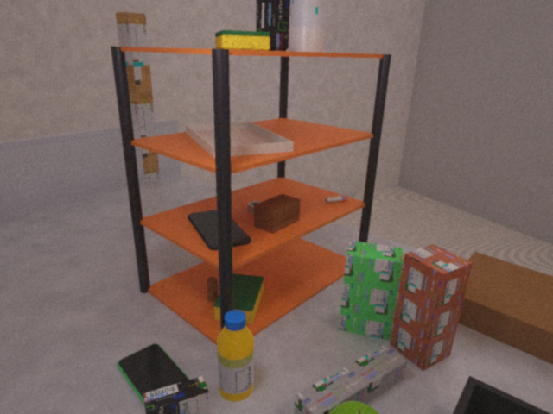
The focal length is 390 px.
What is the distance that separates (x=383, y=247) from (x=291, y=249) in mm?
346

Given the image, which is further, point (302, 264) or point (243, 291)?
point (302, 264)

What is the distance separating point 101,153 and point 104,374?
89.4 cm

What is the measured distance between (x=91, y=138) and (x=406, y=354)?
113.8 centimetres

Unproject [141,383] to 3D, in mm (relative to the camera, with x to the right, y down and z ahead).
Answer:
(-205, 268, 591)

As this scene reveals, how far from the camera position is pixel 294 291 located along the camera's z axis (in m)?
0.829

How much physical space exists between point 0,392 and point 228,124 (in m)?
0.522

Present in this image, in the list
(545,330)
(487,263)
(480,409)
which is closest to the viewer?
(480,409)

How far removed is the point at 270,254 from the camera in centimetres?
97.8

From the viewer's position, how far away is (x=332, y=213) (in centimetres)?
82.7

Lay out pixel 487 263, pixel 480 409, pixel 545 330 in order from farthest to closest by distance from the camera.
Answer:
pixel 487 263 > pixel 545 330 > pixel 480 409

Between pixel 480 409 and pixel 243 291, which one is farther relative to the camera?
pixel 243 291

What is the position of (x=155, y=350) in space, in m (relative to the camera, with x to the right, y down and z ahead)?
(-0.203, 0.242, 0.655)

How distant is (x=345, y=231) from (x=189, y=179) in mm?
705

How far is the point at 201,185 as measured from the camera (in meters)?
1.481

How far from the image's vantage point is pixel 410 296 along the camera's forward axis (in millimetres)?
633

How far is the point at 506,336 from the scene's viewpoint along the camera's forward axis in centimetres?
70.1

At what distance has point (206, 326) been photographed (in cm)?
71.8

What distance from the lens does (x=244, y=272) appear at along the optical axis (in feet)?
2.935

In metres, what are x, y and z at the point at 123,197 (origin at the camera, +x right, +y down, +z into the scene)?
(-0.527, -0.031, 1.340)

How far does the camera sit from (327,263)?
945 millimetres

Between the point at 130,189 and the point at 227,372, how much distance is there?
0.386 metres
